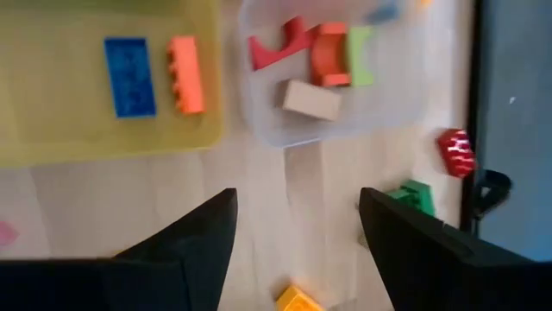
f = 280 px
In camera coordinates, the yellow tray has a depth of 0.252 m.
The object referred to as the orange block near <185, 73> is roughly 0.065 m long.
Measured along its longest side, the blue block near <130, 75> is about 0.065 m.
